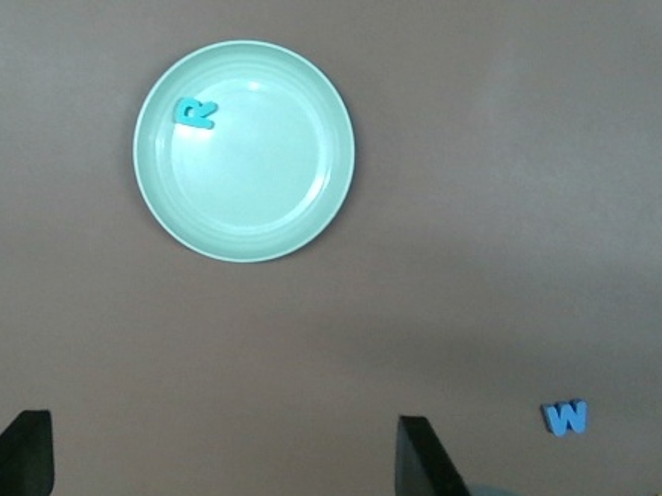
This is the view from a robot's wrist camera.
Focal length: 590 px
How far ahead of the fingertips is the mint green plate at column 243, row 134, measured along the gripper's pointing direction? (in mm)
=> 395 millimetres
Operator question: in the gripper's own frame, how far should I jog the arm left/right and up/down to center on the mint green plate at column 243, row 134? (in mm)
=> Left: 8 millimetres; up: 111 millimetres
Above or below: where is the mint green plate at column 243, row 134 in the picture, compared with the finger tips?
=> Above
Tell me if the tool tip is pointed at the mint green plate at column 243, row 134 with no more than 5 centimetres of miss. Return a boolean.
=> False
